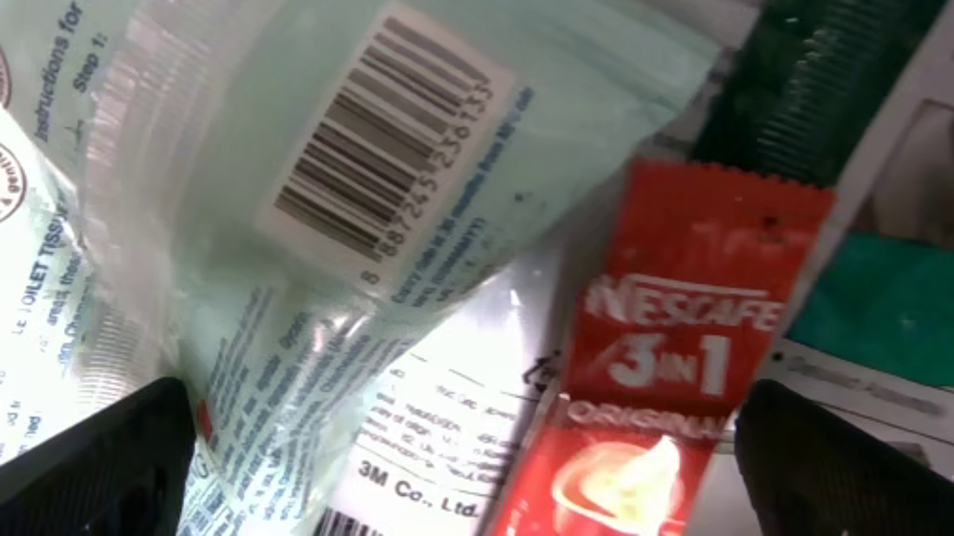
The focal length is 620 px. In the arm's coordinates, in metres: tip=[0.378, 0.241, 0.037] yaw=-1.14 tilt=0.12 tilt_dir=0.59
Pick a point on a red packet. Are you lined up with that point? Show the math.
Red packet: at (684, 305)
Going straight down, the gripper lands at: (453, 396)
Offset right in the picture ≈ 0.033 m
Offset up in the picture ≈ 0.021 m
Picture right, in the arm's axes = (cos(yaw), sin(yaw)) = (cos(-1.14), sin(-1.14)) = (0.418, -0.909)
Picture up, in the arm's axes = (-sin(yaw), cos(yaw)) = (0.909, 0.418)
Move = offset right × picture right + offset up × picture up = 0.033 × (0.418, -0.909) + 0.021 × (0.909, 0.418) = (0.033, -0.021) m
Target = tip + move = (0.378, 0.241) + (0.033, -0.021) = (0.411, 0.220) m
Length of the move = √(0.033² + (-0.021)²) = 0.039 m
Lined up (within 0.02 m)? 0.039 ≥ 0.02, so no
